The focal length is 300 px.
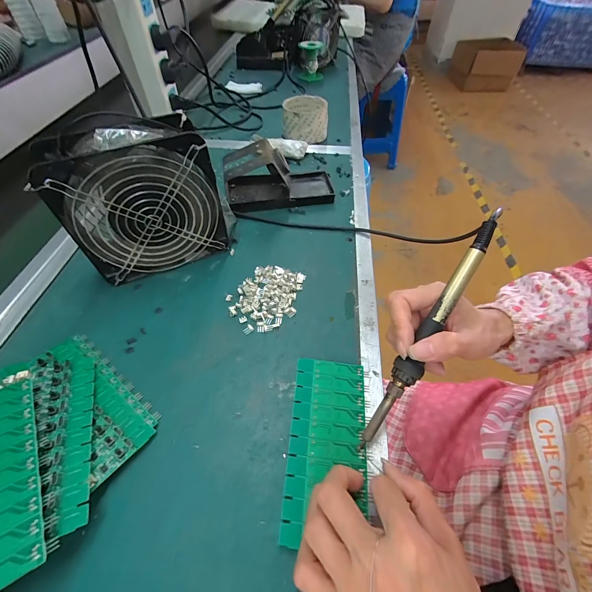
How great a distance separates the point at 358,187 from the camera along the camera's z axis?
18.68 inches

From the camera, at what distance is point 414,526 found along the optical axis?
16.6 cm

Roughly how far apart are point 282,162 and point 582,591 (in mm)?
480

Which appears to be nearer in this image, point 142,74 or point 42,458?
point 42,458

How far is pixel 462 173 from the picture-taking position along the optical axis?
202.1 cm

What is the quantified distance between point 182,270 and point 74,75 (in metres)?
0.63

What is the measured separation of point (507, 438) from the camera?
0.31 meters

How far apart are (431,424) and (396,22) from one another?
1.89 metres

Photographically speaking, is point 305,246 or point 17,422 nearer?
point 17,422

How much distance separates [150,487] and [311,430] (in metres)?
0.13

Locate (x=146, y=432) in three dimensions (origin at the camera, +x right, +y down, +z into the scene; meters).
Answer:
(-0.125, 0.114, 0.249)

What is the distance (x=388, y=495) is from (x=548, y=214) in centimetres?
217.0

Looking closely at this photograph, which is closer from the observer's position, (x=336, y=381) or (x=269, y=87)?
(x=336, y=381)

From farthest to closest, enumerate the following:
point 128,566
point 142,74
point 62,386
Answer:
point 142,74, point 62,386, point 128,566

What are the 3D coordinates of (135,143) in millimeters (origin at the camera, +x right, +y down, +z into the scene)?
(-141, -134, 260)

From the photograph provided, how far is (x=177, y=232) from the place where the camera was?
1.096 ft

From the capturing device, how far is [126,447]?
0.776 feet

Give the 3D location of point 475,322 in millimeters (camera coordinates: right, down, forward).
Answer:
(147, 21, 243)

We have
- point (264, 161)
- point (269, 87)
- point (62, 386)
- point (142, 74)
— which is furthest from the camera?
point (269, 87)

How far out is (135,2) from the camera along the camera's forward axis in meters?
0.41

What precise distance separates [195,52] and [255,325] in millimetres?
532

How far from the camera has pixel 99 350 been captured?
301mm

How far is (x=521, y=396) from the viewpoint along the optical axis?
0.38 m
